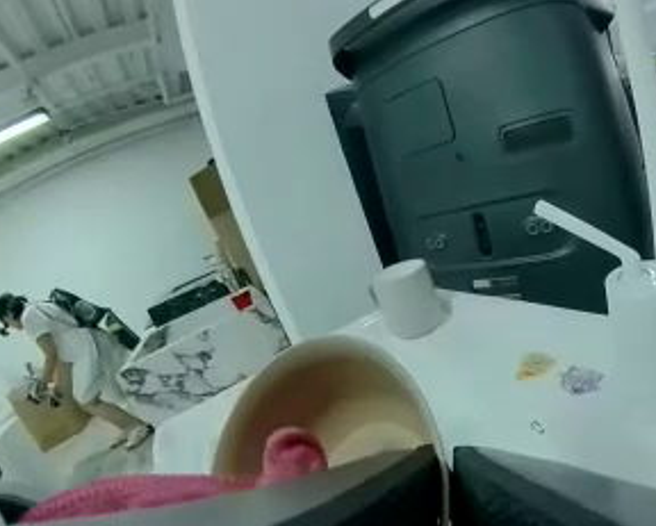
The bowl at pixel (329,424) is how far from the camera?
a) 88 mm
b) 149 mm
b) 149 mm
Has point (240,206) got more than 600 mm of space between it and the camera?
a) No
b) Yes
b) Yes
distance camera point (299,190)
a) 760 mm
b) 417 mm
a) 760 mm
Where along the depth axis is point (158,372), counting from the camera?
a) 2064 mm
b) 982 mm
b) 982 mm
